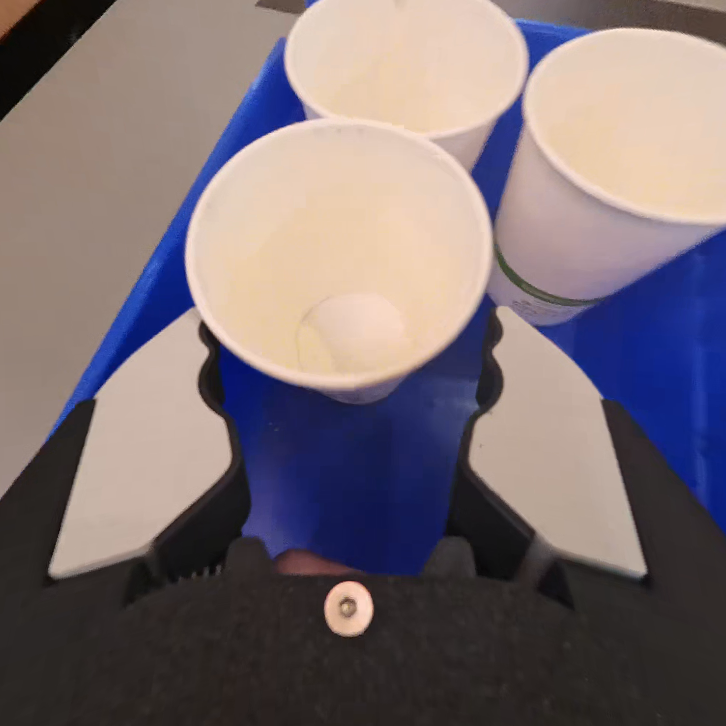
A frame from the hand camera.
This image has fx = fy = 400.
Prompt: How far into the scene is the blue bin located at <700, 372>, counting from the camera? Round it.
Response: 6 inches.

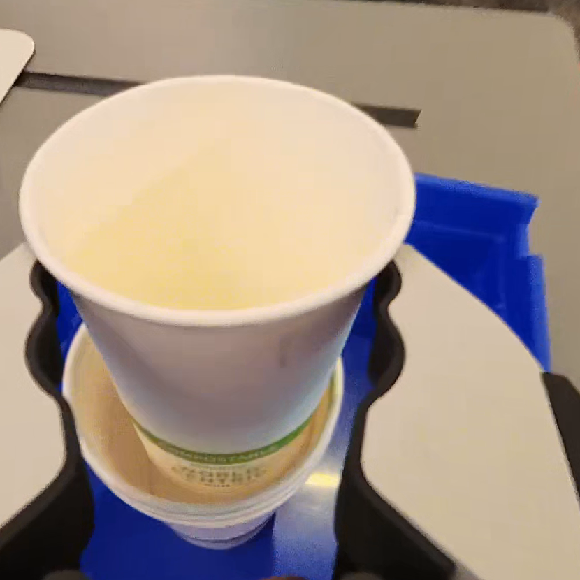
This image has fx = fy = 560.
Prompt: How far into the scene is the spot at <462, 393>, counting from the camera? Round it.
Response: 3 inches.

